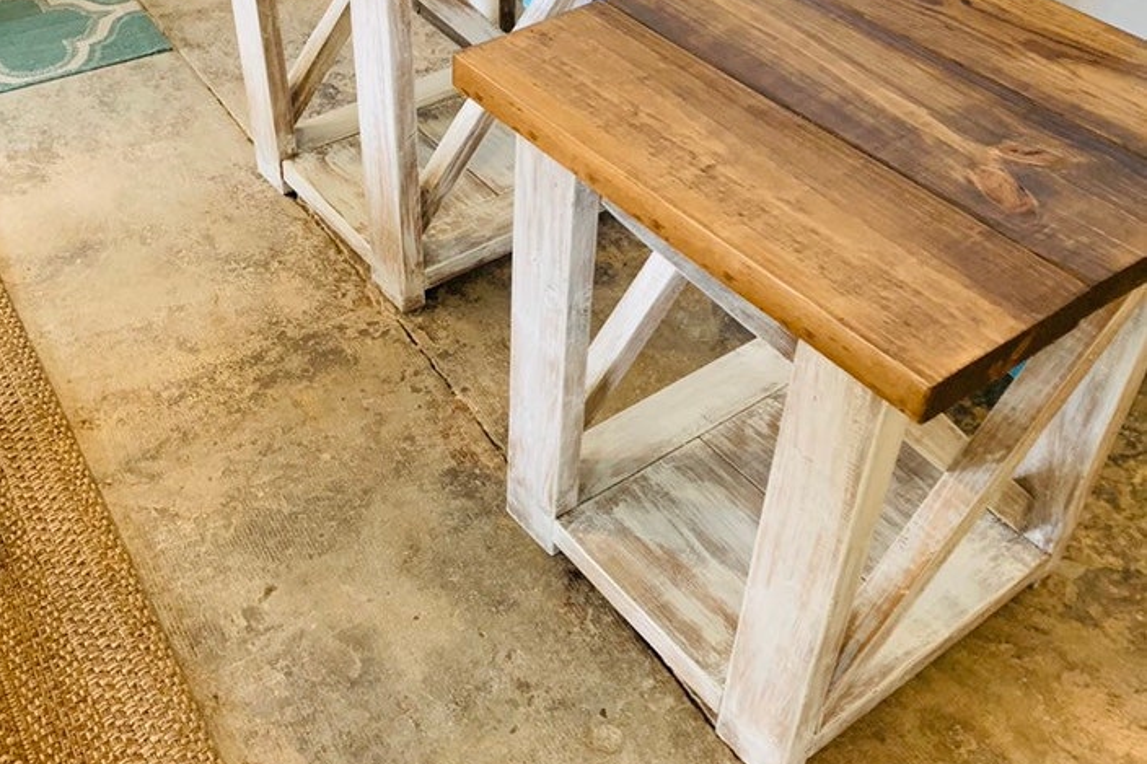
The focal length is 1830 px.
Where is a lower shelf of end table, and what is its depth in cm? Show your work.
Location: (712, 517)
Opposite edges: (582, 486), (1020, 590)
Size in the image = √((1020 − 582)² + (590 − 486)²) = 450 px
Real size ≈ 49.8 cm
Depth = focal length × real size / size in the image = 1830 × 49.8 / 450 = 202.5 cm
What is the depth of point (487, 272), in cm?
245.9
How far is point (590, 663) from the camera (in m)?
1.97
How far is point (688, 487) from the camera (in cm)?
206.7
